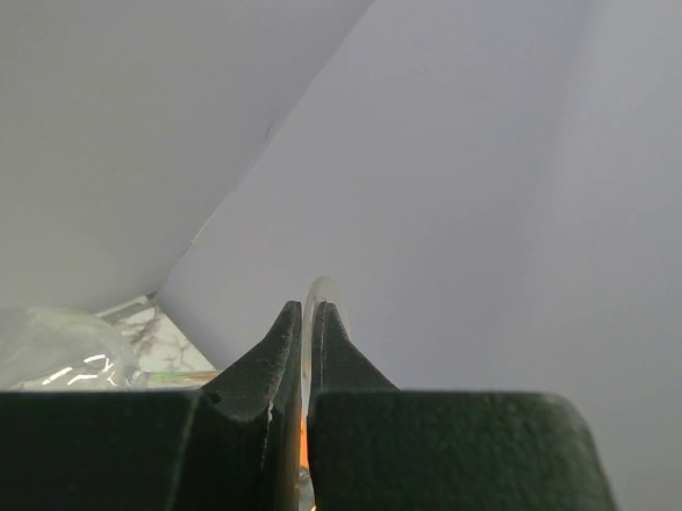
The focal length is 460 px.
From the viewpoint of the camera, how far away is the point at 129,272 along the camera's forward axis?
0.761 metres

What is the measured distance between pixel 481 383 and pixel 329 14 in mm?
599

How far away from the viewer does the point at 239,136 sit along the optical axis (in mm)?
694

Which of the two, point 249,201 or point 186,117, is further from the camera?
point 249,201

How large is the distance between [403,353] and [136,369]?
17.36 inches

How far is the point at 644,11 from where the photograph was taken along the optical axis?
57.9 centimetres

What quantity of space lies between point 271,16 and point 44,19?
0.262 m

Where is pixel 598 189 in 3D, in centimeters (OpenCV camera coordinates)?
(35.6, -9.1, 63.0)

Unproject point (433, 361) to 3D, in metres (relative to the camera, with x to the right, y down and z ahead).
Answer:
(0.153, 0.176, 0.755)

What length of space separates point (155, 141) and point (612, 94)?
1.945 ft

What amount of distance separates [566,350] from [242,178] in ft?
1.970

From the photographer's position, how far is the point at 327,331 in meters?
0.114

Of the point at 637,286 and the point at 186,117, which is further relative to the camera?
the point at 637,286

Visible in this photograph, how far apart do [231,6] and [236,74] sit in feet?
0.349

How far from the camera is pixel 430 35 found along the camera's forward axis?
2.197ft

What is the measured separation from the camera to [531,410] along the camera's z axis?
0.034 metres

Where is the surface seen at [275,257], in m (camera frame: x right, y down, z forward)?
(-0.117, 0.003, 0.820)

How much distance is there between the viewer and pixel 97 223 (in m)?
0.579

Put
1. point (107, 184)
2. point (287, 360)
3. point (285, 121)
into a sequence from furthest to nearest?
point (285, 121), point (107, 184), point (287, 360)

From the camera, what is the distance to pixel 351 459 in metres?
0.031

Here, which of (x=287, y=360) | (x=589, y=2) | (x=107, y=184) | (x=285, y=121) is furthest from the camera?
(x=285, y=121)

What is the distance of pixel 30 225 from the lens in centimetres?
48.5

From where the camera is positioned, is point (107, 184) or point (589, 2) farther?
point (589, 2)
